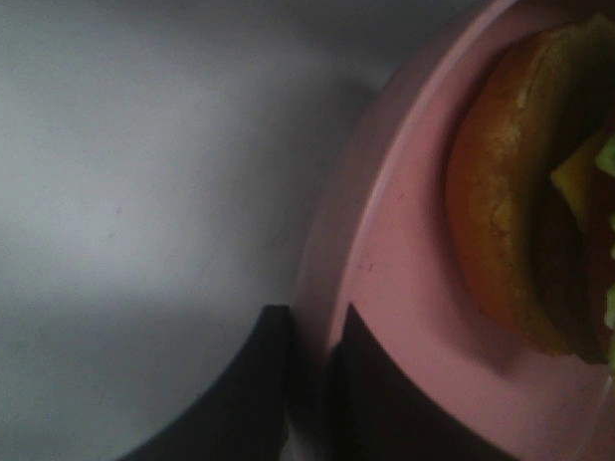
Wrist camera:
**Which is the far one, the surface at (555, 211) or the surface at (29, 10)?**
the surface at (29, 10)

**What distance separates the surface at (601, 102) from the camera, in cm?**
15 cm

**Depth of the surface at (30, 40) from the viewer, in cm?**
17 cm

**How far away does the surface at (113, 364) sit from the point where this was shot, in cm?**
22 cm

**what is distance of the surface at (75, 103) to the camera
Report lengths in cm.**
18 cm

**Let me know the depth of the surface at (38, 83). Report lengths in cm.**
18 cm

